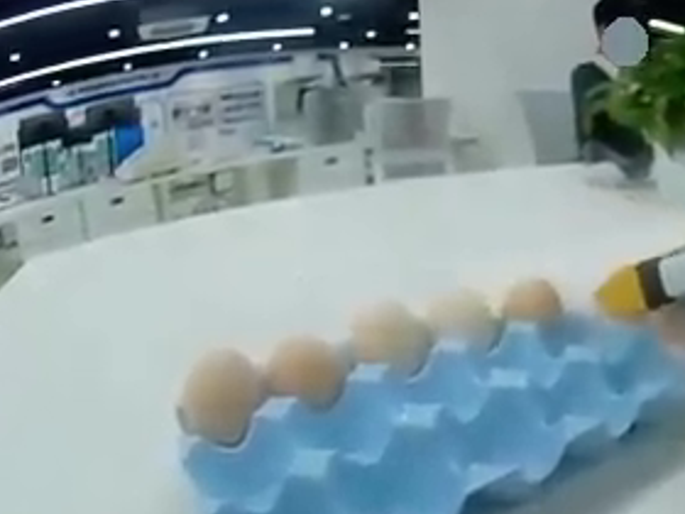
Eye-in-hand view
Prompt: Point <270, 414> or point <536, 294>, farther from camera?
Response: point <536, 294>

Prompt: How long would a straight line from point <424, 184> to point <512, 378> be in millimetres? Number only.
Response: 924

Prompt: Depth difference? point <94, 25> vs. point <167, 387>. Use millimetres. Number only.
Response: 4790

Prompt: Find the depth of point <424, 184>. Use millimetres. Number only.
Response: 1108

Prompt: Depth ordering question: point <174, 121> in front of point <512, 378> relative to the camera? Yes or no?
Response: No.

